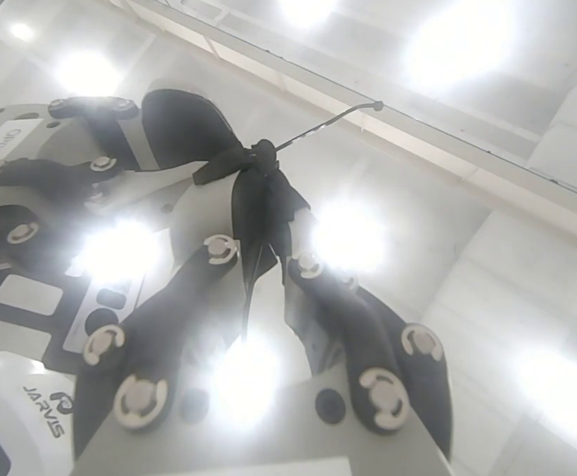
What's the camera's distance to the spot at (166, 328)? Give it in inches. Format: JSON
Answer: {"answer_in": 3.3}
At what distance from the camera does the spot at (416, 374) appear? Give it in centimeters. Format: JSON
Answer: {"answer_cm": 8.5}
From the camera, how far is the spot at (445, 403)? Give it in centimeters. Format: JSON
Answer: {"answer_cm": 8.3}
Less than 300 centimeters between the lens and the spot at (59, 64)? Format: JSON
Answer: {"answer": false}
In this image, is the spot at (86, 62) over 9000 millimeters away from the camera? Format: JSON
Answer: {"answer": false}
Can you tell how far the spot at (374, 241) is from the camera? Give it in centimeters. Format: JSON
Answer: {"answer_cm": 308.2}
